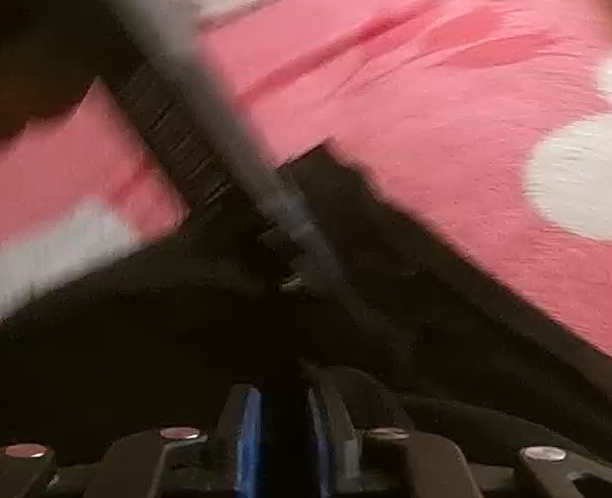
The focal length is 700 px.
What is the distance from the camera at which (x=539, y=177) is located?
0.951 feet

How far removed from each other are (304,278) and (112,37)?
3.60 inches

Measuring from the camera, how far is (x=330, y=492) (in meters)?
0.086

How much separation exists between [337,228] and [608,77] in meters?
0.188

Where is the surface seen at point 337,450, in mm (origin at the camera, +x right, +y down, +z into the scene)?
(5, 28, 96)

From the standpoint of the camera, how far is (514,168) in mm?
297

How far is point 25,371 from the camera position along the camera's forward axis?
22.8 centimetres

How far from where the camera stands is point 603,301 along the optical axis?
232 millimetres

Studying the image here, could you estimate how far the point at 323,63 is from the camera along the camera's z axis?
39.6cm

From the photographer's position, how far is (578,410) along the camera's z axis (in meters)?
0.184

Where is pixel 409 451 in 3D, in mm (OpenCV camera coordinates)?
(14, 27, 90)

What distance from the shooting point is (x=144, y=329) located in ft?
0.759

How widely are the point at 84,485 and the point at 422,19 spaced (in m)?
0.398

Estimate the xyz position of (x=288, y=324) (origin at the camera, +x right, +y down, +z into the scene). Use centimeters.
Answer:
(-0.5, 2.3, 21.8)

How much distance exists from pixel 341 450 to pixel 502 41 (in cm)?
34.9

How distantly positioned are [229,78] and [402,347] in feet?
0.757

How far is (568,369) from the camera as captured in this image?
0.197m

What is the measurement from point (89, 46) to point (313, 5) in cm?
32.8
